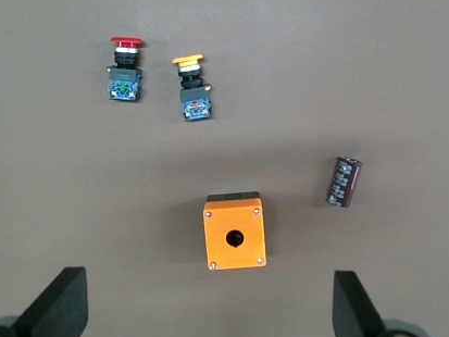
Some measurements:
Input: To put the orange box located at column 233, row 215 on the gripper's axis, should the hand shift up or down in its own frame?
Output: down
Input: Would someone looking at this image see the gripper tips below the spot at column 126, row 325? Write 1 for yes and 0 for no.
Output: 0
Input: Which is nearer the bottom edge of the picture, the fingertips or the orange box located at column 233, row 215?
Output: the fingertips
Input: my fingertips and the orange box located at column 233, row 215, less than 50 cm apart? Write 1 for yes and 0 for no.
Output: 1
